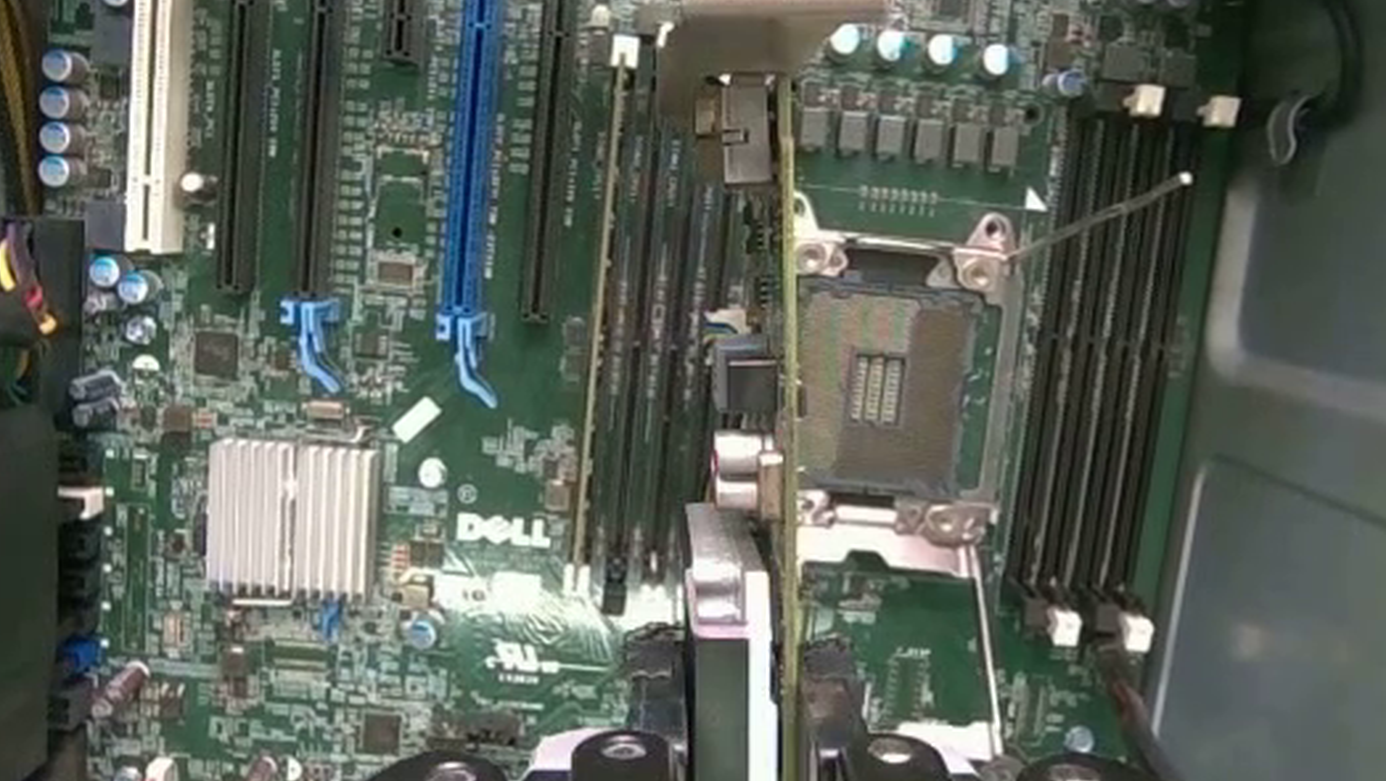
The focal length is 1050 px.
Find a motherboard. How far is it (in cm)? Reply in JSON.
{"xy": [427, 297], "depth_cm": 28.5}
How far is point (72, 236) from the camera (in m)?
0.272
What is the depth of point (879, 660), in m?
0.302
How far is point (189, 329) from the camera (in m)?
0.284
